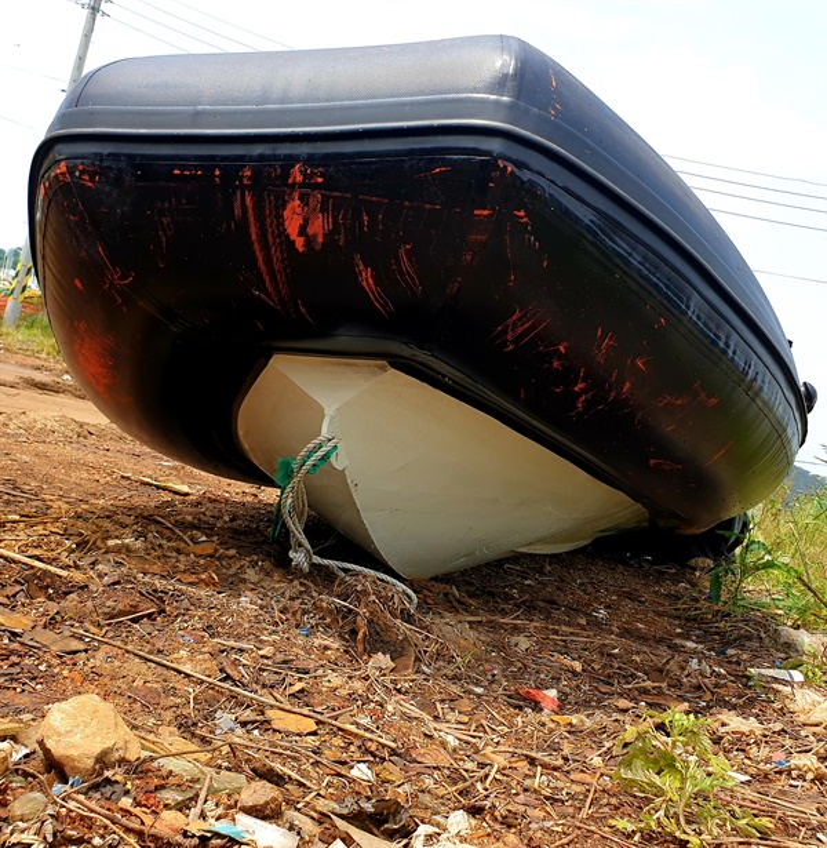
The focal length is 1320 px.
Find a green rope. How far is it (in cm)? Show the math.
Pixel: (287, 477)
Opposite edges: (270, 541), (334, 444)
Size in pixels = √((334 - 270)² + (541 - 444)²) = 116 px
Actual size ≈ 23.7 cm
Depth = focal length × actual size / size in pixels = 1320 × 23.7 / 116 = 269.7 cm
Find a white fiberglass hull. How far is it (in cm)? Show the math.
Pixel: (421, 468)
Opposite edges: (244, 401), (644, 526)
Size in pixels = √((644 - 244)² + (526 - 401)²) = 419 px
Actual size ≈ 88.0 cm
Depth = focal length × actual size / size in pixels = 1320 × 88.0 / 419 = 277.2 cm
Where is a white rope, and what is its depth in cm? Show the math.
Pixel: (301, 517)
Opposite edges: (295, 461), (411, 608)
Size in pixels = √((411 - 295)² + (608 - 461)²) = 187 px
Actual size ≈ 38.7 cm
Depth = focal length × actual size / size in pixels = 1320 × 38.7 / 187 = 273.2 cm
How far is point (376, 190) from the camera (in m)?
2.32
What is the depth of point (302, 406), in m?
2.65
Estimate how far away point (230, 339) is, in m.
2.58
